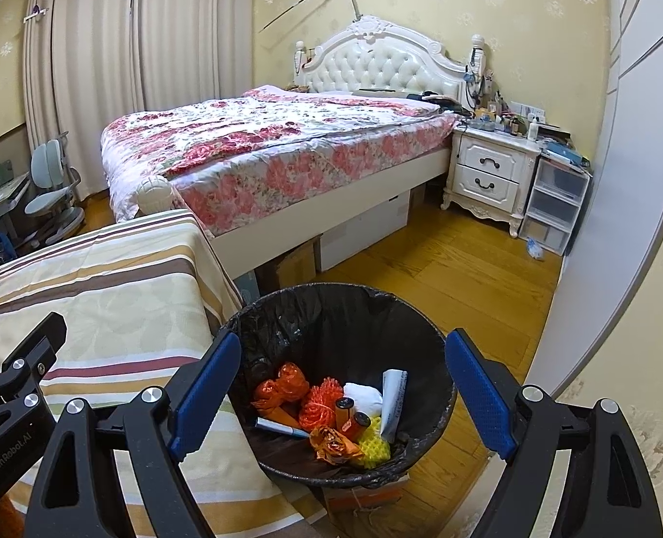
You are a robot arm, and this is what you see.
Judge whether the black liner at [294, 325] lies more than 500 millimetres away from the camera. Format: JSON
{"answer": false}

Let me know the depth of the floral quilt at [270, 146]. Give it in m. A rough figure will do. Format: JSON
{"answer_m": 0.86}

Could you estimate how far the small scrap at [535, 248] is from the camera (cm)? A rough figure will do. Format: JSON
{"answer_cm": 143}

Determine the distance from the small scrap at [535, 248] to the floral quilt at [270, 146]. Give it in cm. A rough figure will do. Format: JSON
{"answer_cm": 149}

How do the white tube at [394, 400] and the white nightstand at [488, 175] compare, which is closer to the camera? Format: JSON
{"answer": "white tube"}

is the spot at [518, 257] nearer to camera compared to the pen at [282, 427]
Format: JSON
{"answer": false}

